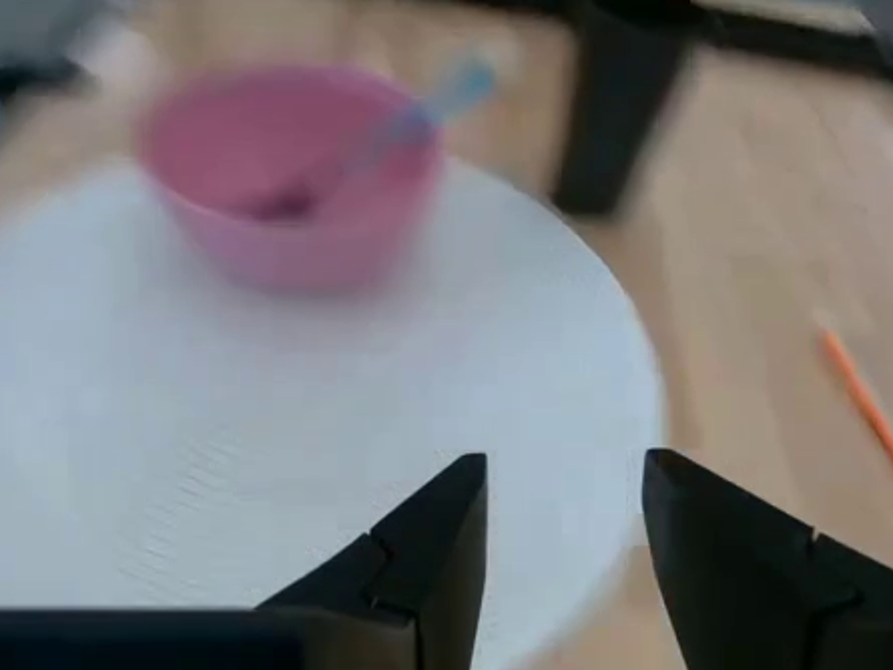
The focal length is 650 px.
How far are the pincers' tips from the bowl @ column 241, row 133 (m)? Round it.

0.33 m.

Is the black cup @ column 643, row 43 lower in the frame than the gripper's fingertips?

No.

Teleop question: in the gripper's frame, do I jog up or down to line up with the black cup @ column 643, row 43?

Up.

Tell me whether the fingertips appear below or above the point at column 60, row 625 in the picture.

Above.

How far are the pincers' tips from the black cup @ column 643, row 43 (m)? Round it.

0.31 m.

